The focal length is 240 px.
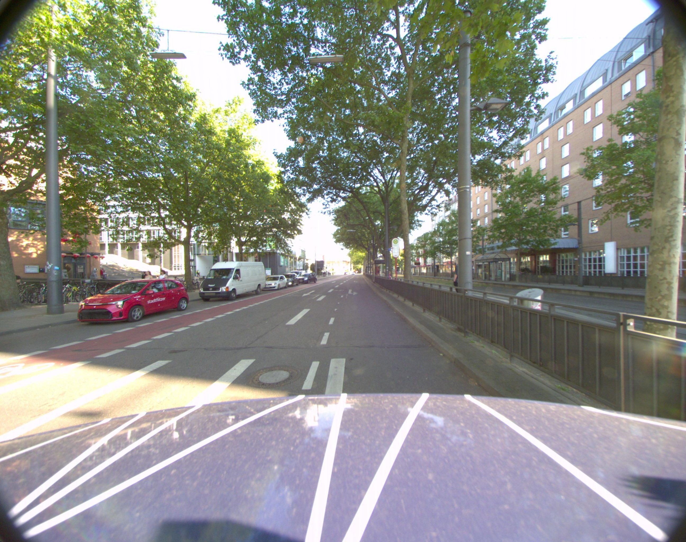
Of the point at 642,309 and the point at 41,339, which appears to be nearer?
the point at 41,339

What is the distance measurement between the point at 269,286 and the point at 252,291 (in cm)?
552

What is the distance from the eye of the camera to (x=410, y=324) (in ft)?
22.7

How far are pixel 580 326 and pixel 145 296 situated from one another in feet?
37.8

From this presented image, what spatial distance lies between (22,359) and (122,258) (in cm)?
7445

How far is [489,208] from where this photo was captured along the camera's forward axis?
51859mm

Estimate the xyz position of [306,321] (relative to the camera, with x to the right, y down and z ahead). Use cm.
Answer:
(-132, 165, 836)

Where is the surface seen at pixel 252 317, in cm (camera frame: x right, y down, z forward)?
(-360, 170, 941)

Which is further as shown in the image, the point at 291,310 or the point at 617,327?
the point at 291,310

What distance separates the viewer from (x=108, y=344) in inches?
243

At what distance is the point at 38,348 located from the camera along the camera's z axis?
6.03m

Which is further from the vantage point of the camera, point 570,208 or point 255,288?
point 570,208

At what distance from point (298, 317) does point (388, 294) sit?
745 centimetres

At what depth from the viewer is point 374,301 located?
42.6ft

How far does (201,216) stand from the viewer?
21.9 m

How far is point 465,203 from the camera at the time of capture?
5.16m

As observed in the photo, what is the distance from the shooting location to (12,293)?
1059 centimetres

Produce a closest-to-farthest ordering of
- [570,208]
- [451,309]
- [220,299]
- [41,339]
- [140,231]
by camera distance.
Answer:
[451,309] < [41,339] < [220,299] < [140,231] < [570,208]

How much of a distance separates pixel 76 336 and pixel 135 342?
262 centimetres

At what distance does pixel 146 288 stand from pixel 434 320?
1028 centimetres

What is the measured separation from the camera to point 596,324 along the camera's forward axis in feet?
24.6

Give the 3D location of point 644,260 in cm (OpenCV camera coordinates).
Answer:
(3044, -130, 2442)

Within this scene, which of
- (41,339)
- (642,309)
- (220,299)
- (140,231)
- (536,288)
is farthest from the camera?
(140,231)
